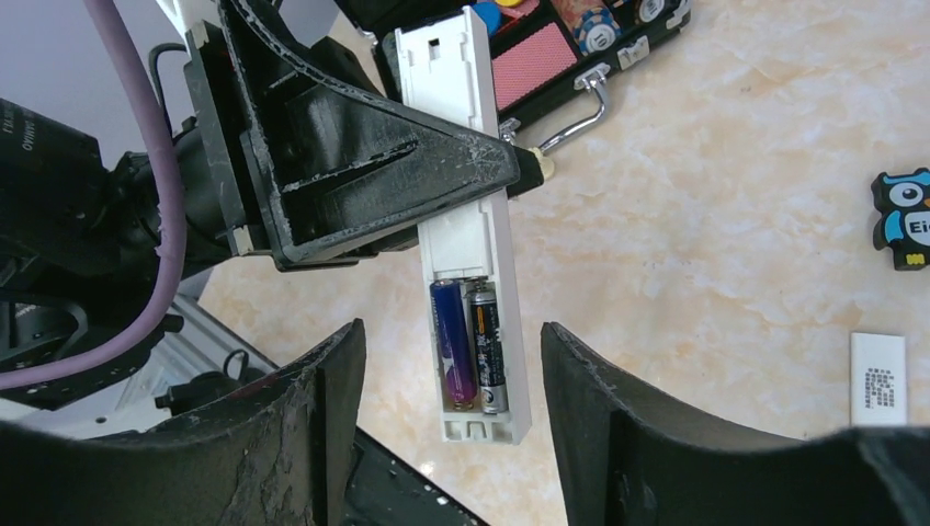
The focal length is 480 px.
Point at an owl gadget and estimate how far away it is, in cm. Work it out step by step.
Pixel: (905, 214)
Edges: (900, 175), (900, 270)
Size in pixels = 270 − 175 = 95 px
Actual size ≈ 6.7 cm
Depth = focal length × actual size ÷ size in pixels = 480 × 6.7 ÷ 95 = 33.9 cm
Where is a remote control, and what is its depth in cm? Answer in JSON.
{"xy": [465, 235], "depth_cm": 16.3}
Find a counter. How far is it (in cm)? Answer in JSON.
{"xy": [680, 197], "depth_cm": 41.0}
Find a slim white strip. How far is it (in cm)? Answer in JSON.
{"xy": [879, 378], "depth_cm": 32.0}
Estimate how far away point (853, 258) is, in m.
0.346
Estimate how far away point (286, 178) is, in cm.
16.4
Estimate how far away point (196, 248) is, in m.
0.203
